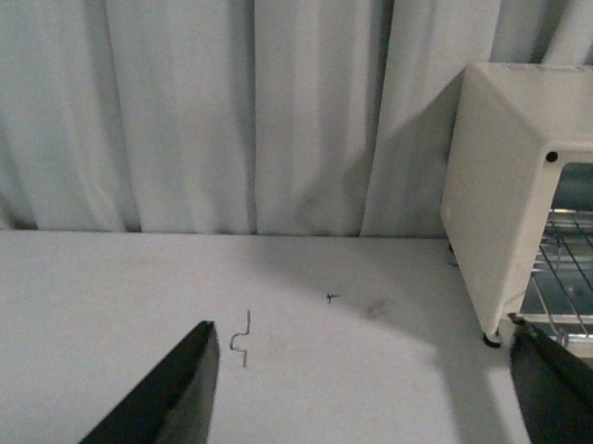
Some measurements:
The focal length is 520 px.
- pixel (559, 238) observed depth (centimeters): 51.8
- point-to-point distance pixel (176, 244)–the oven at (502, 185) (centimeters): 34.1
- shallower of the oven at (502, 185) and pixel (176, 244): oven at (502, 185)
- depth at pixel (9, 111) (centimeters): 49.6
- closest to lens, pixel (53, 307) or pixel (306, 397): pixel (306, 397)
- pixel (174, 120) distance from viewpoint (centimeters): 50.9
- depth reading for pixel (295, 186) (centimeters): 55.3
